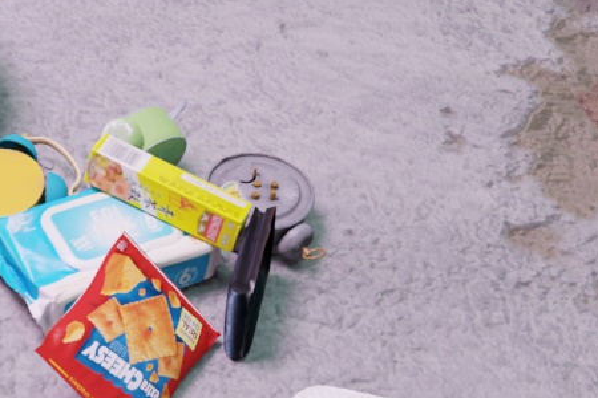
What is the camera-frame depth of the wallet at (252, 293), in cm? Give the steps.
Opposite edges: (262, 209), (232, 360)
Actual size parallel to the image plane ≈ 13.5 cm
Apparent size = √((262 − 232)² + (360 − 209)²) = 154 px
Focal length ≈ 1220 px
Distance = focal length × actual size ÷ apparent size = 1220 × 13.5 ÷ 154 = 106.9 cm
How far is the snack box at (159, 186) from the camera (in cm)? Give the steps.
Opposite edges: (89, 153), (241, 230)
Actual size parallel to the image plane ≈ 14.9 cm
Apparent size = √((241 − 89)² + (230 − 153)²) = 170 px
Distance = focal length × actual size ÷ apparent size = 1220 × 14.9 ÷ 170 = 106.9 cm
